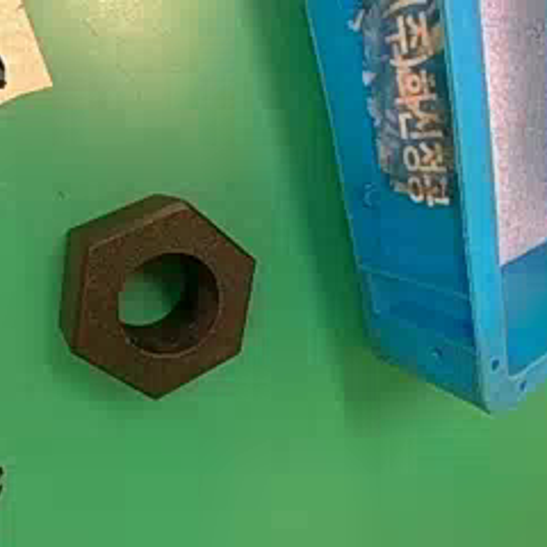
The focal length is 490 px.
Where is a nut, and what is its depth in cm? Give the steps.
Pixel: (103, 279)
Edge pixels: (145, 392), (166, 197)
Apparent size = √((166 − 145)² + (392 − 197)²) = 196 px
Physical size ≈ 9.4 cm
Depth = focal length × physical size / apparent size = 490 × 9.4 / 196 = 23.5 cm
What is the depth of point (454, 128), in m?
0.22
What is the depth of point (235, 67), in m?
0.28
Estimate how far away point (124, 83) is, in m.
0.25
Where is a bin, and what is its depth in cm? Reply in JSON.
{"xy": [477, 226], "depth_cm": 24.0}
